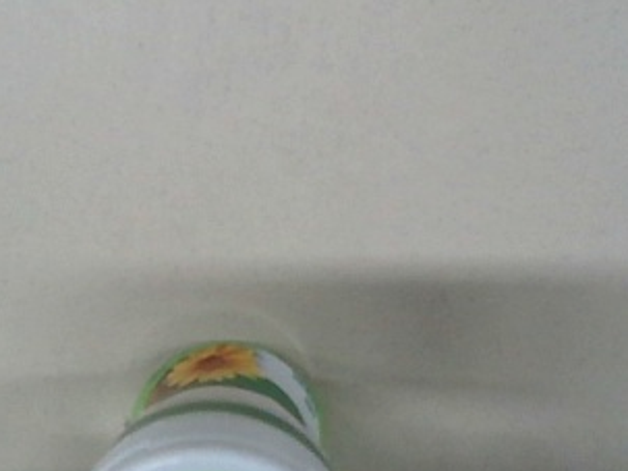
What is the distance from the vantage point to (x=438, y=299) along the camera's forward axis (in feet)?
0.72

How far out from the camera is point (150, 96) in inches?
8.21

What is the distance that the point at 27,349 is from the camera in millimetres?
214

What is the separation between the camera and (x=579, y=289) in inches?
8.69

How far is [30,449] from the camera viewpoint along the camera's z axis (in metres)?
0.22

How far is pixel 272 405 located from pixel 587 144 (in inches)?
4.37

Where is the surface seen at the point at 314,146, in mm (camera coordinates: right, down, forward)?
(0, -24, 212)

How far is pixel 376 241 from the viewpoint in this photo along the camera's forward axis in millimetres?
216

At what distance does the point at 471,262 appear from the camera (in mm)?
218

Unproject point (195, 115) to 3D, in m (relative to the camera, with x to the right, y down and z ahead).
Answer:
(-0.031, -0.032, 0.210)

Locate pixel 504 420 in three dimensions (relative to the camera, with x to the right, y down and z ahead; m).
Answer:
(0.052, 0.051, 0.224)

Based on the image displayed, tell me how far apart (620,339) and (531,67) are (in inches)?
3.06

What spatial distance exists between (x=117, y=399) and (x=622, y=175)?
0.490ft

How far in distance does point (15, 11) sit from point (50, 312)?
8.1 cm

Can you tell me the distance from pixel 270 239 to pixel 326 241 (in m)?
0.01

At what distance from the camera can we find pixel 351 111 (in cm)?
21.2

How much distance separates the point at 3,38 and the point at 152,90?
4.2 centimetres

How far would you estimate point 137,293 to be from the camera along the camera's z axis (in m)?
0.21
